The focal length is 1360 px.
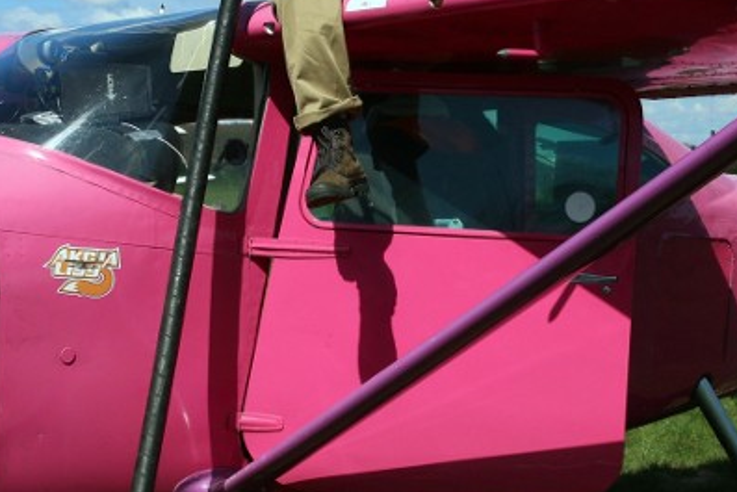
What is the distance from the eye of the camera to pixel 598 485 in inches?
165

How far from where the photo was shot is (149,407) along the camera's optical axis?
11.8 feet

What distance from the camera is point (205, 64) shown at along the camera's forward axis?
413 centimetres

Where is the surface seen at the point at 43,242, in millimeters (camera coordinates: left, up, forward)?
(910, 9, 3778)

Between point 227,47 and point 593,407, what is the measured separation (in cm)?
156

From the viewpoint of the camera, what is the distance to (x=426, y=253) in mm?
4221

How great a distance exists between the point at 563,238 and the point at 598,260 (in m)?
0.18

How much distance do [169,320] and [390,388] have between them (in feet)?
2.16

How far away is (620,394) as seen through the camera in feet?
13.9

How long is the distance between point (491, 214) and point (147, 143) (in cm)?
111

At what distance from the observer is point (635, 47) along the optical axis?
14.4ft

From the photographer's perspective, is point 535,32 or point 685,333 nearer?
point 535,32

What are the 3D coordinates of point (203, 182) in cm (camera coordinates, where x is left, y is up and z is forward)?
(45, 17, 367)

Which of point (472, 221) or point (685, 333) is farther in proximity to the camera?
point (685, 333)

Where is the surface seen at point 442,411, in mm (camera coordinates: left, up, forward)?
(-218, -488, 4102)

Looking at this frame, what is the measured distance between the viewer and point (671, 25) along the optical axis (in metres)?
4.15

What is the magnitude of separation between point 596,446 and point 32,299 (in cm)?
173

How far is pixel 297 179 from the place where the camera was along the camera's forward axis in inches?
167

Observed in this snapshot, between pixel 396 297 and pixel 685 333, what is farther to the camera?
pixel 685 333

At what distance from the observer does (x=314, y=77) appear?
3.78 meters

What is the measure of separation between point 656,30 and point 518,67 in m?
0.51
